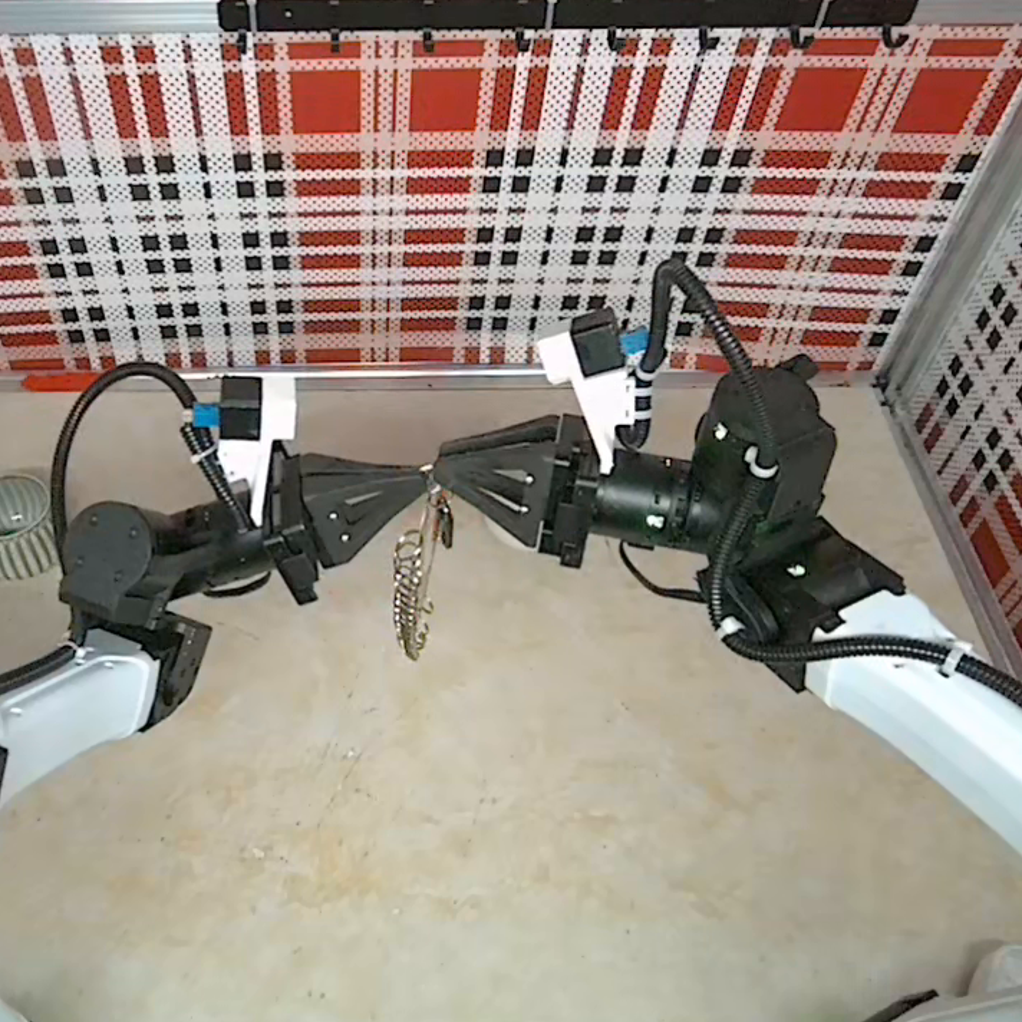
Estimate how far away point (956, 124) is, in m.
1.039
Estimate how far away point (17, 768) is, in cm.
54.2
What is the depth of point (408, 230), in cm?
115.6
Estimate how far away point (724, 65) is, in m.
0.993
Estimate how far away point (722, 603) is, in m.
0.593
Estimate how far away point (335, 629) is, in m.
1.030
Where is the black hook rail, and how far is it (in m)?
(427, 19), 0.910 m
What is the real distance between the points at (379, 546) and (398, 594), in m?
0.040
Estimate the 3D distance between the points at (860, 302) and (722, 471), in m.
0.739
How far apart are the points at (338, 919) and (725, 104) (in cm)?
83.6
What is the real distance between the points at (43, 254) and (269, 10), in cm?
40.7
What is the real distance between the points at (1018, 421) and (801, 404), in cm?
63.9
